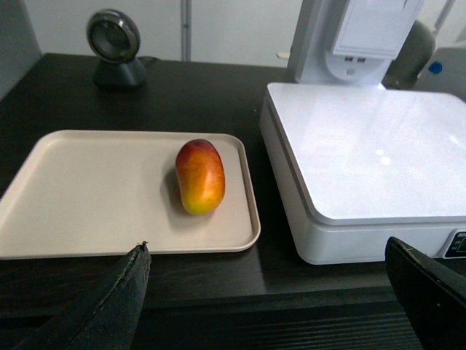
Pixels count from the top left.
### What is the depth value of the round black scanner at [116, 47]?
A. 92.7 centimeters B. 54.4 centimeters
B. 54.4 centimeters

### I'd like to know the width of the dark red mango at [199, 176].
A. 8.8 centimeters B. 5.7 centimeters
B. 5.7 centimeters

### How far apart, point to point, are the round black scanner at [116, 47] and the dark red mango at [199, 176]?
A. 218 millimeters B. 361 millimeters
B. 361 millimeters

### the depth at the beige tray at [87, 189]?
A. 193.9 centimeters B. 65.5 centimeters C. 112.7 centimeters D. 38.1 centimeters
D. 38.1 centimeters

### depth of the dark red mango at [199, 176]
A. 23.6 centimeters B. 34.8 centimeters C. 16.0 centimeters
B. 34.8 centimeters

